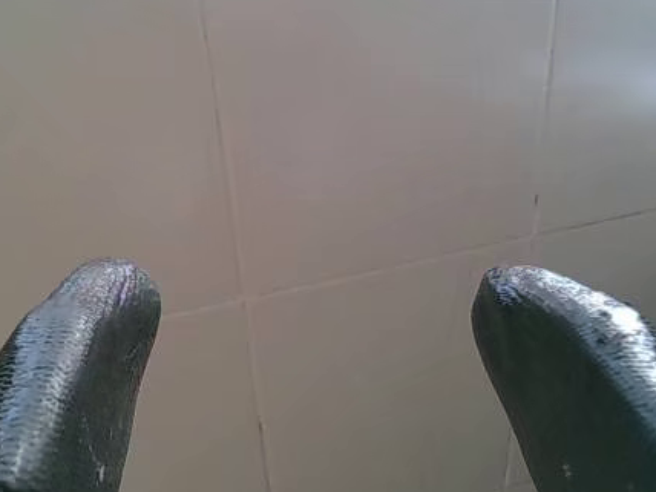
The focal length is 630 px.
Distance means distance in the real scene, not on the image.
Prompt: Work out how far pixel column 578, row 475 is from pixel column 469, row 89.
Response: approx. 30 cm

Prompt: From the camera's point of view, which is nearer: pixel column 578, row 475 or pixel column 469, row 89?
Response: pixel column 578, row 475

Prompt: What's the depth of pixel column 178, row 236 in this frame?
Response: approx. 34 cm

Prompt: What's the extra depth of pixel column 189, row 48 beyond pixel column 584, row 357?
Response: approx. 22 cm

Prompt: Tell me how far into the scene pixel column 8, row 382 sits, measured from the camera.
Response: approx. 6 cm

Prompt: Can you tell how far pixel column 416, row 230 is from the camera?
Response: approx. 38 cm

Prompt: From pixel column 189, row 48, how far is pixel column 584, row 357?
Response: approx. 26 cm

